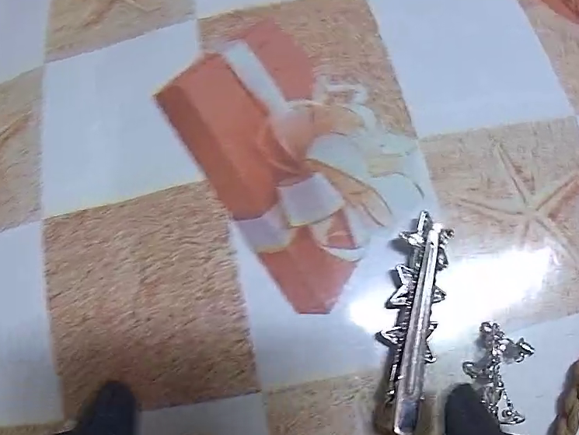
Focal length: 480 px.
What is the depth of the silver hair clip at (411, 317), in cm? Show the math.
True span ≈ 6.5 cm
Opposite edges: (391, 432), (429, 215)
Apparent span = √((429 − 391)² + (432 − 215)²) = 220 px
Depth = focal length × true span ÷ apparent span = 480 × 6.5 ÷ 220 = 14.2 cm
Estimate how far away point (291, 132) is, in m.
0.15
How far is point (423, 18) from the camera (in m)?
0.16
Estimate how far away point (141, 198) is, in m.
0.15
